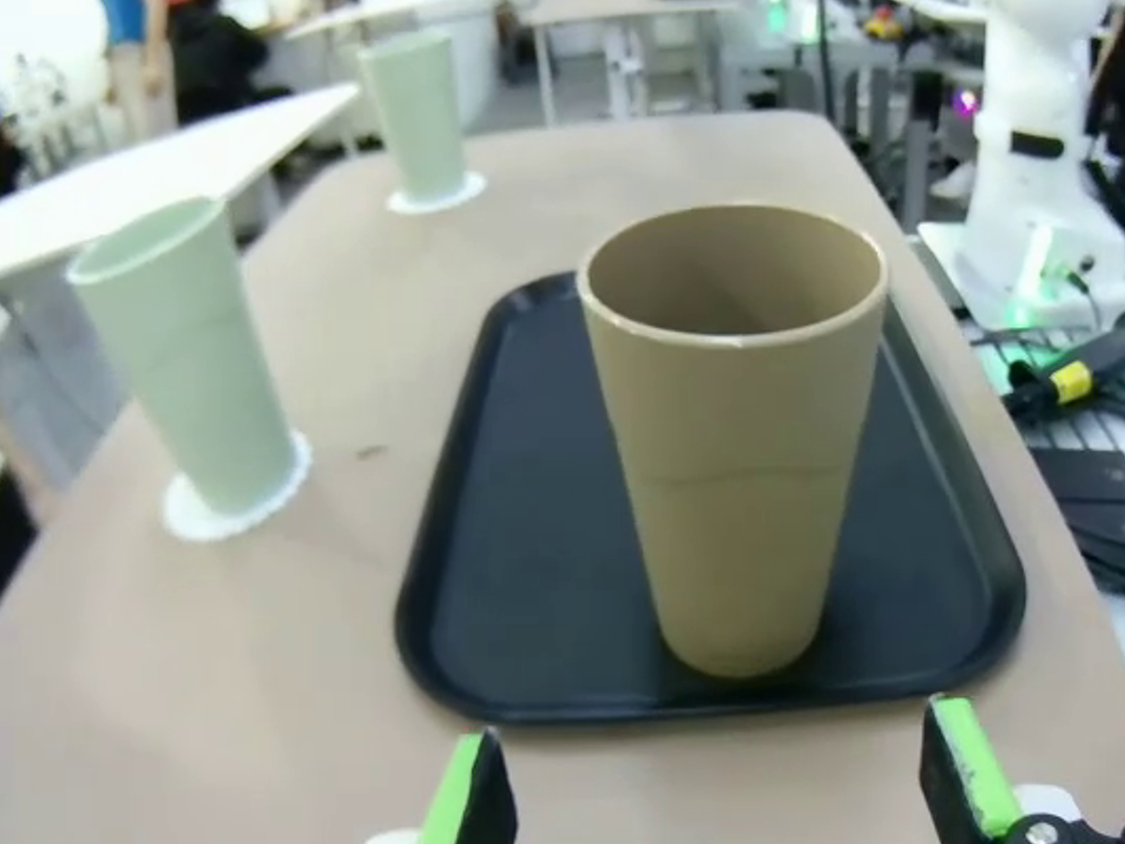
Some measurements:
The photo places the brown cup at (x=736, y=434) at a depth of 19.5 cm.
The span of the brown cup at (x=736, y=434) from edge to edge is 7.4 cm.
